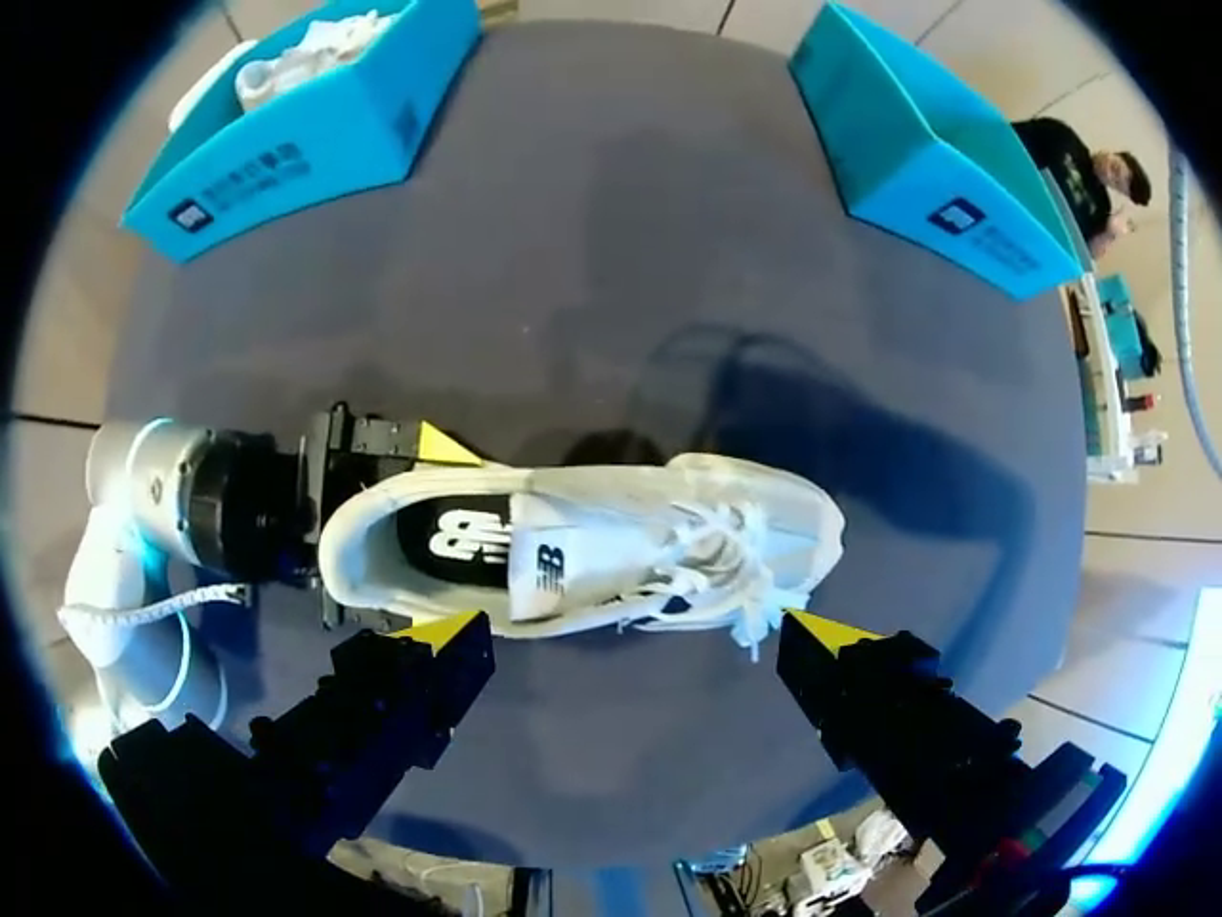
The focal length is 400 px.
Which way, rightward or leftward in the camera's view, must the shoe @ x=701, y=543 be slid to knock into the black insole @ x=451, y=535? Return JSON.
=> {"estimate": "leftward"}
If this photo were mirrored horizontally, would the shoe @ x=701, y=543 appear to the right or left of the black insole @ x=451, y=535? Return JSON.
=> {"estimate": "left"}
